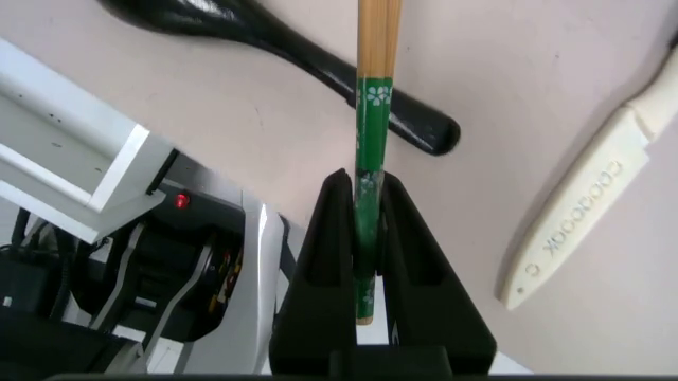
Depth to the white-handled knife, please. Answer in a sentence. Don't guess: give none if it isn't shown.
That's 15 cm.
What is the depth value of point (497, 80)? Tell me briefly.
About 14 cm from the camera.
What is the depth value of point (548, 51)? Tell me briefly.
Roughly 14 cm.
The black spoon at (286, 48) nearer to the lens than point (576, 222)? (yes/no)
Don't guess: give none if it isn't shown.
yes
